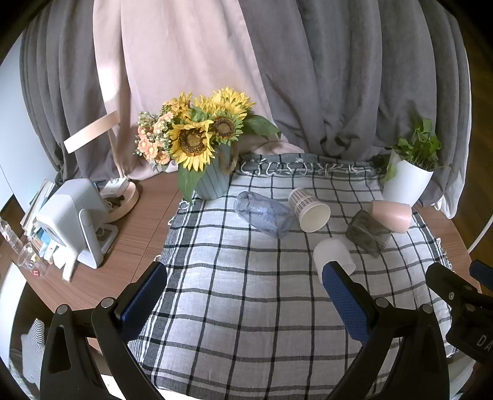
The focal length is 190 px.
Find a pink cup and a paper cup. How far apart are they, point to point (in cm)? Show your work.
Pink cup: pixel (394, 215), depth ≈ 33.2 cm
Paper cup: pixel (312, 213), depth ≈ 36.8 cm
Offset across the image ≈ 20.5 cm
Depth offset = 36.8 − 33.2 = 3.6 cm
Distance = √(offset across the image² + depth offset²) = √(20.5² + 3.6²) = 20.8 cm
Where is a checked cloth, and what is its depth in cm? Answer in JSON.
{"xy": [243, 321], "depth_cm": 27.0}
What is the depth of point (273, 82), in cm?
45.2
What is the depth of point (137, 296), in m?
0.070
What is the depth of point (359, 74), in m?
0.318
